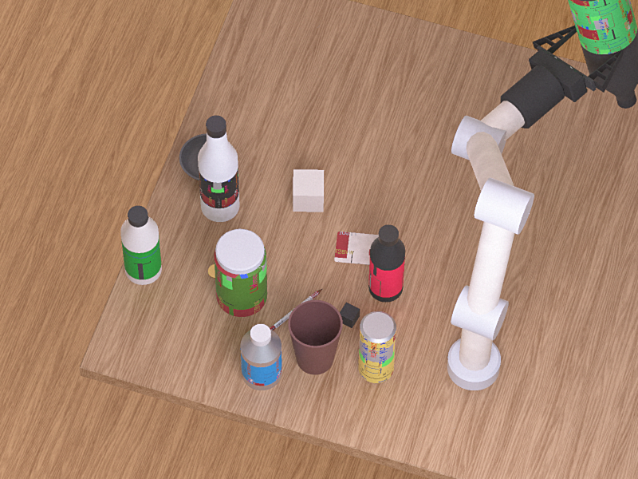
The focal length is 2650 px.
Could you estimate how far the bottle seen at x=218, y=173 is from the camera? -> Approximately 3.97m.
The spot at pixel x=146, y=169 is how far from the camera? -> Approximately 5.06m.
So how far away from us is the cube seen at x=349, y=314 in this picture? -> Approximately 3.98m.
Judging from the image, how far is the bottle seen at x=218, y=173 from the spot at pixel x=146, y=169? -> Approximately 1.11m.
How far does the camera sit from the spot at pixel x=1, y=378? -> Approximately 4.83m.
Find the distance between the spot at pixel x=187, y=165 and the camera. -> Approximately 4.12m.
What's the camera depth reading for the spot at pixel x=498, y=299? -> Approximately 3.77m.
